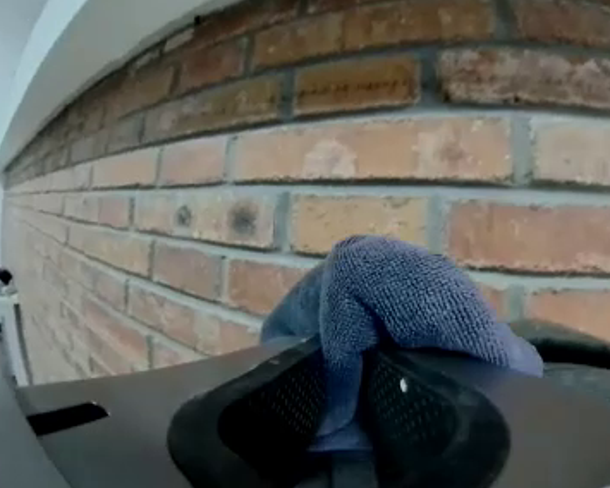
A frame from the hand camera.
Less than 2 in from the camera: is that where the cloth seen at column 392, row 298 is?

Nope

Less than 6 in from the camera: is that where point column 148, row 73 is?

Nope

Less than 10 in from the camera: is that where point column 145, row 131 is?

Nope

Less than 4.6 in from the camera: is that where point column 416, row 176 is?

Nope

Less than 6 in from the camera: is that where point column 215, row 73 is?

Nope

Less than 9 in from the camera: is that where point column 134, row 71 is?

Nope

